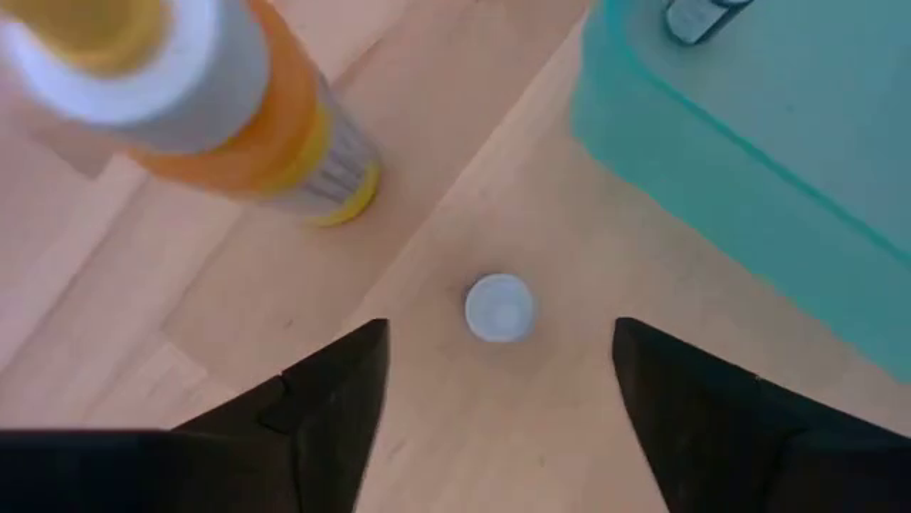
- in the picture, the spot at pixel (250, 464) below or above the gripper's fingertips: below
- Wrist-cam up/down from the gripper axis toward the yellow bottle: up
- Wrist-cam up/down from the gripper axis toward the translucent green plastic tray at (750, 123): up
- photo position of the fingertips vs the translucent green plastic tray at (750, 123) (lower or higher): lower
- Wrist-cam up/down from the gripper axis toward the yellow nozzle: up
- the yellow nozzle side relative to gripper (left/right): left
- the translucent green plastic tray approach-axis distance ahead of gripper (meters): 0.060
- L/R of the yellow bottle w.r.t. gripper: left
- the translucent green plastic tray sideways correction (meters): right 0.085
